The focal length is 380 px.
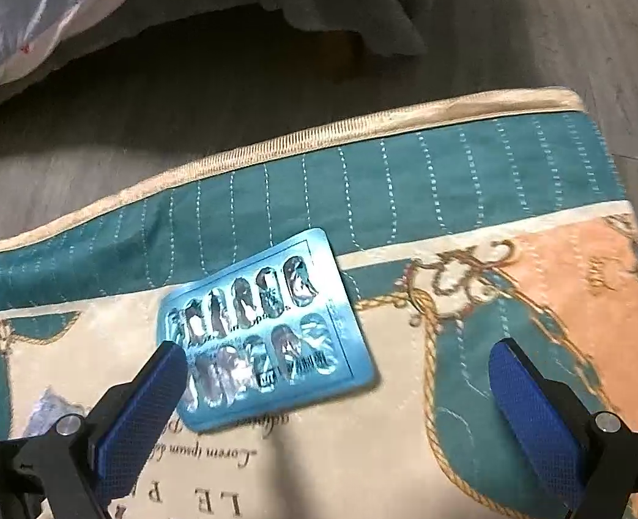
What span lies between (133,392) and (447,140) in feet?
0.515

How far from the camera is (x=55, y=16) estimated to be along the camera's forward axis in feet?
1.029

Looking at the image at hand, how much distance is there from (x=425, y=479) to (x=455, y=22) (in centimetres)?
57.4

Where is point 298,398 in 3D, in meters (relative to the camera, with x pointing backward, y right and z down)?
(-0.145, -0.009, 0.056)

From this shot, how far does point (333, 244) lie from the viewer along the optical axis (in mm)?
162

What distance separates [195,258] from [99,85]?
0.708 meters

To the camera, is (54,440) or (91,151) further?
(91,151)

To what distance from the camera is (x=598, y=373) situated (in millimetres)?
117

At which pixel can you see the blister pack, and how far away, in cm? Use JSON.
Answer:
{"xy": [268, 332], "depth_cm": 15.2}

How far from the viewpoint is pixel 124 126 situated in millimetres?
568

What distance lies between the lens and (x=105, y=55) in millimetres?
667

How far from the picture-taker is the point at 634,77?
36.0cm

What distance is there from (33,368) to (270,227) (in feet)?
0.672

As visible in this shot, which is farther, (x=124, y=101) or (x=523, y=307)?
(x=124, y=101)

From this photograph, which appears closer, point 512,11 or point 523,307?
point 523,307

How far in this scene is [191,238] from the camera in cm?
18.4

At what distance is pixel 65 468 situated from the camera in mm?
53

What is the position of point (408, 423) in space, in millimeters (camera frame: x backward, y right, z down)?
(-137, 35, 66)
